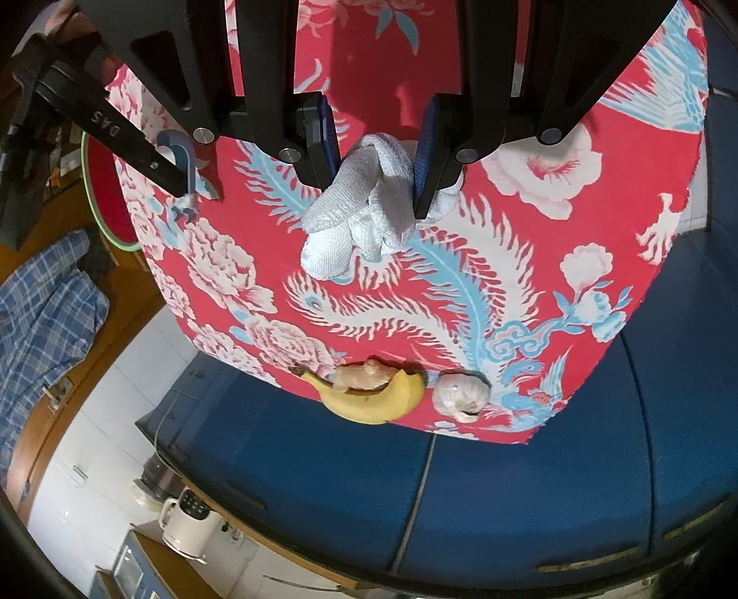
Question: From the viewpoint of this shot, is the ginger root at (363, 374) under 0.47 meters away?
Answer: Yes.

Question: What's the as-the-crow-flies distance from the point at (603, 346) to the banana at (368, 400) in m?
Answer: 0.245

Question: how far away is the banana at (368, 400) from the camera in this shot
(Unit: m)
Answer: 0.297

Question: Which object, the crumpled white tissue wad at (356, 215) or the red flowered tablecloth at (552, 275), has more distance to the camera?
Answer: red flowered tablecloth

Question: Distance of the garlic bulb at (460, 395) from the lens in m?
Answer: 0.227

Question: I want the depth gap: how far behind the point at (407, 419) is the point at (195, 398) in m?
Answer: 0.517

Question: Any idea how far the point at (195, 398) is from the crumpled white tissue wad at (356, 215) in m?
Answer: 1.117

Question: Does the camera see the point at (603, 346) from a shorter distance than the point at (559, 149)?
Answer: No.

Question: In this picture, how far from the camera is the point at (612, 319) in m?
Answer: 0.163

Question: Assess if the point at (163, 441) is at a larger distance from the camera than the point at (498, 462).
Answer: Yes.

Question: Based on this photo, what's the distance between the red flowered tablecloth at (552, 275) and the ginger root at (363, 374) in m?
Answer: 0.190

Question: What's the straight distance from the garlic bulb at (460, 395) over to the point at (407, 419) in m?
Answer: 0.144

